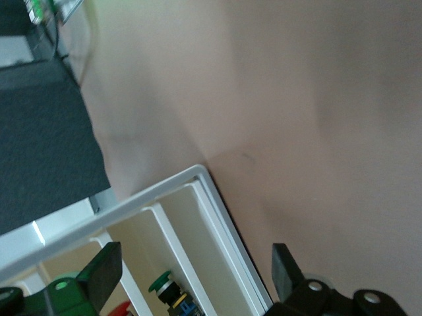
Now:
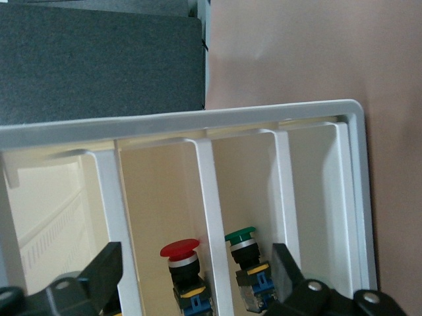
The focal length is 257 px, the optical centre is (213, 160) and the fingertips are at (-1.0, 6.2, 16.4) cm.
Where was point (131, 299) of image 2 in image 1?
out of view
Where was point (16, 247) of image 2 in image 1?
out of view
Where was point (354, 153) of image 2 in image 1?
[210, 197]
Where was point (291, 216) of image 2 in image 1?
[183, 258]
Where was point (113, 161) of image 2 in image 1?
[40, 280]
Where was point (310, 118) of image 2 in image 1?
[172, 188]
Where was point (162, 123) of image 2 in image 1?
[71, 236]
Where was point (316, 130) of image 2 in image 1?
[180, 192]
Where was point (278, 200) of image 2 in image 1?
[172, 249]
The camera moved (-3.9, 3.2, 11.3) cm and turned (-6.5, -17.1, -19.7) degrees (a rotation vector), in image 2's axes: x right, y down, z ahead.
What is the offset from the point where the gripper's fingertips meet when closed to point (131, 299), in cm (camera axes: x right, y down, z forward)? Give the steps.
Match in image 1: out of view, so can't triangulate
Depth: about 16.4 cm
Right of the camera = (x - centre x) * depth / focal length = (131 - 213) * 16.4 / 257 = -5.2 cm
Down from the camera = (y - centre y) * depth / focal length = (299 - 160) * 16.4 / 257 = 8.9 cm
Offset = (right, down, depth) - fingertips = (-5.2, 8.9, 16.4) - (-1.0, 6.2, 16.4) = (-4.2, 2.7, 0.0) cm
If I closed now, would that point be between the fingertips? no
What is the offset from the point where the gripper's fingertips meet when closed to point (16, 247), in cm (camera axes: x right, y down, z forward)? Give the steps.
Match in image 1: out of view, so can't triangulate
Depth: about 15.3 cm
Right of the camera = (x - centre x) * depth / focal length = (16 - 213) * 15.3 / 257 = -11.7 cm
Down from the camera = (y - centre y) * depth / focal length = (247 - 160) * 15.3 / 257 = 5.2 cm
Offset = (right, down, depth) - fingertips = (-11.7, 5.2, 15.3) - (-1.0, 6.2, 16.4) = (-10.7, -1.0, -1.1) cm
If I closed now, would that point be between the fingertips? no
